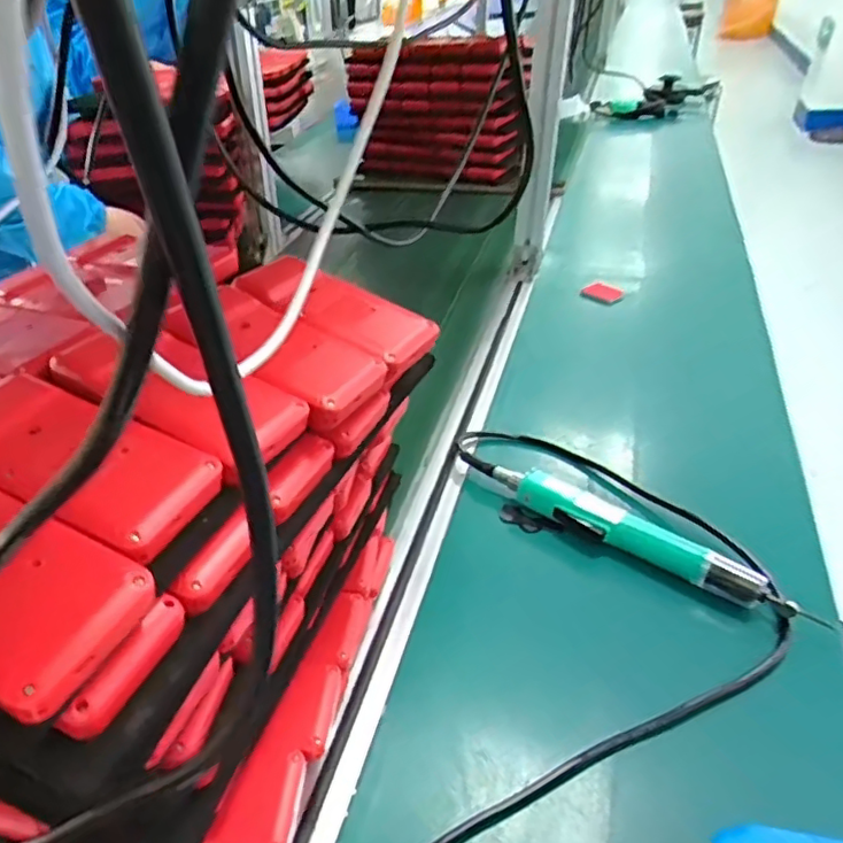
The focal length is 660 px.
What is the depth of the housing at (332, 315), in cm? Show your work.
Edges: (270, 262), (423, 358)
Physical span ≈ 10.9 cm
Span in pixels = √((423 − 270)² + (358 − 262)²) = 181 px
Distance from the camera = focal length × physical span / span in pixels = 660 × 10.9 / 181 = 39.7 cm
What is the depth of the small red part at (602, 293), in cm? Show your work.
Edges: (583, 287), (621, 300)
Physical span ≈ 5.9 cm
Span in pixels = √((621 − 583)² + (300 − 287)²) = 40 px
Distance from the camera = focal length × physical span / span in pixels = 660 × 5.9 / 40 = 97.4 cm
